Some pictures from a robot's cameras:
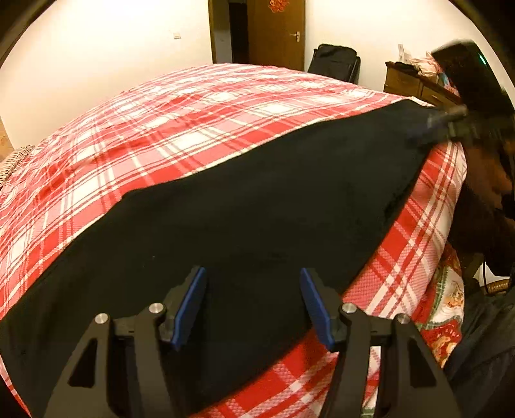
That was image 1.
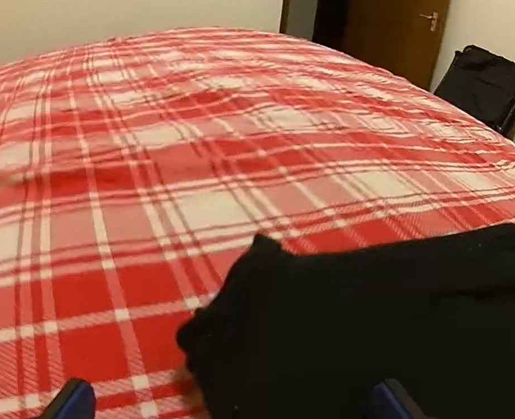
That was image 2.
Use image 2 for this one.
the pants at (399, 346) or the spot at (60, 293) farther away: the spot at (60, 293)
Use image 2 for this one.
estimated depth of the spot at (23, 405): 109 millimetres
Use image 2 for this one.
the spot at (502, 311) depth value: 152 millimetres
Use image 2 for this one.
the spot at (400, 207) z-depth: 284 millimetres
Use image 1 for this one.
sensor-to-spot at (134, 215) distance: 141 millimetres
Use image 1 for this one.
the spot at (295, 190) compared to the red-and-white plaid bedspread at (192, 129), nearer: the spot at (295, 190)
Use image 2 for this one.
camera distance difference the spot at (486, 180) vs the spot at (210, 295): 203 millimetres
